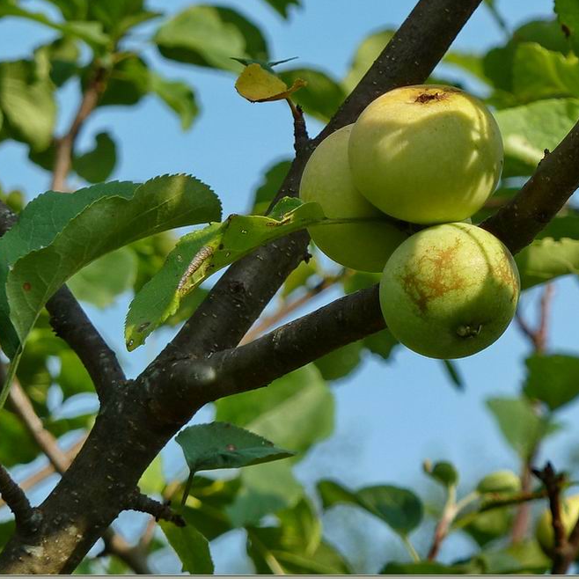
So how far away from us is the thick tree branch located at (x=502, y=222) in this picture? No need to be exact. 61 centimeters
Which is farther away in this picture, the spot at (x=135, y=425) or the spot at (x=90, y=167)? the spot at (x=90, y=167)
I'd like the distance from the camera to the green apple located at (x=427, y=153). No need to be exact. 61 centimeters
